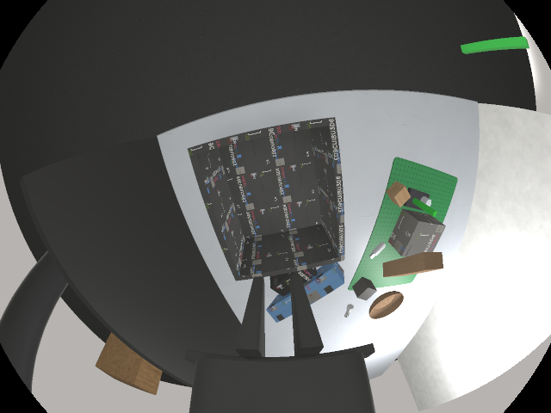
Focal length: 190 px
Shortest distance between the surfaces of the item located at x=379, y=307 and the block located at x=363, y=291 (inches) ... 2.4
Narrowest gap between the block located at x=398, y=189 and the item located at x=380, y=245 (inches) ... 3.7
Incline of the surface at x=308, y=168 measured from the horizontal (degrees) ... 0
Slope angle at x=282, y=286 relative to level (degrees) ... 1
